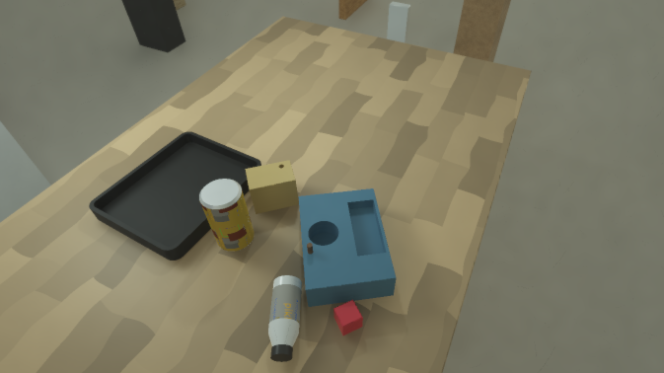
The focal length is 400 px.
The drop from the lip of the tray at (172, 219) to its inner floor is 23 mm.
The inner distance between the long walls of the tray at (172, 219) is 200 mm.
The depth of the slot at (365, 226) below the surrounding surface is 20 mm.
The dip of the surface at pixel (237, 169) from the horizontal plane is 0 degrees.
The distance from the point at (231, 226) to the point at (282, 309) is 164 mm.
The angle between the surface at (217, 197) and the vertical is 90 degrees.
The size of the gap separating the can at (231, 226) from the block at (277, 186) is 28 mm.
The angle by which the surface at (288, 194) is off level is 90 degrees.
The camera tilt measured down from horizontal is 46 degrees.
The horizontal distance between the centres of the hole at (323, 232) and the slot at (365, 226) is 72 mm.
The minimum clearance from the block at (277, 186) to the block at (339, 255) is 28 mm.
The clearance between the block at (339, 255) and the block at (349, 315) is 14 mm.
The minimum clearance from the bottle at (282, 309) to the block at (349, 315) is 51 mm.
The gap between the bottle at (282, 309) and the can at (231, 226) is 103 mm.
